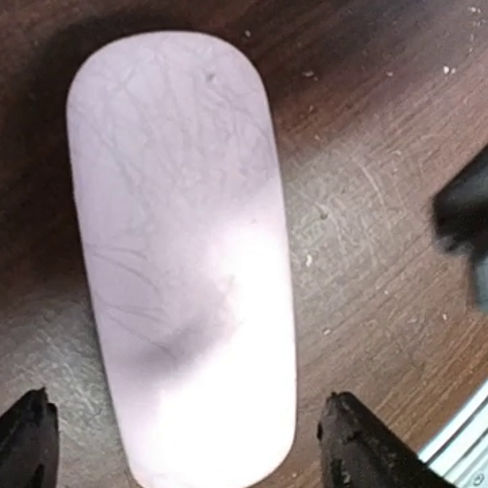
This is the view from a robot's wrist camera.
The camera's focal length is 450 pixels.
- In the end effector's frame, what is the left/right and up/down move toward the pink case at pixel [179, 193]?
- Left by 3 millimetres, then up by 34 millimetres.
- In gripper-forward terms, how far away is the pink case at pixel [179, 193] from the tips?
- 47 millimetres.
